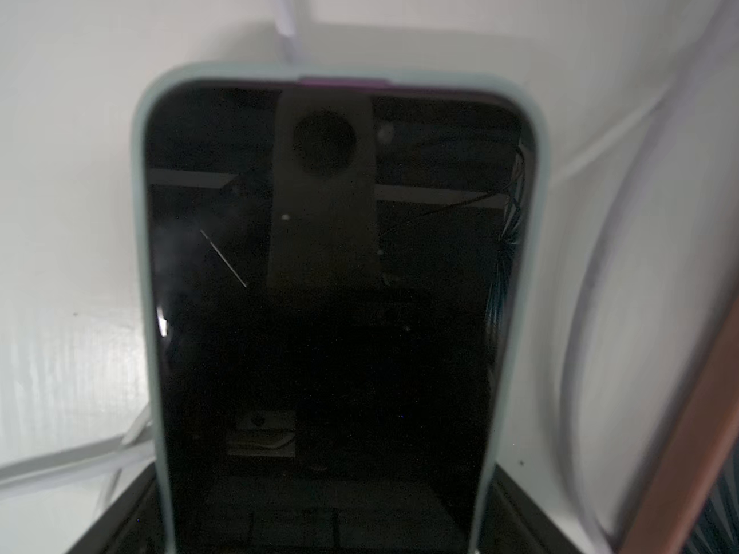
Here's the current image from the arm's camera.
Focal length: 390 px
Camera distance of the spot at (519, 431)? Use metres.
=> 0.107 metres
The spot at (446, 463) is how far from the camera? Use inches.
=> 3.5 inches
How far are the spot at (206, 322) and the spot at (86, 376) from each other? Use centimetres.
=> 4.5 centimetres
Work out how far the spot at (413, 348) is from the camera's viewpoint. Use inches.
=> 3.3 inches
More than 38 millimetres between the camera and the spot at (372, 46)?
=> yes
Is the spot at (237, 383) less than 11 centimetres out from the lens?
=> yes
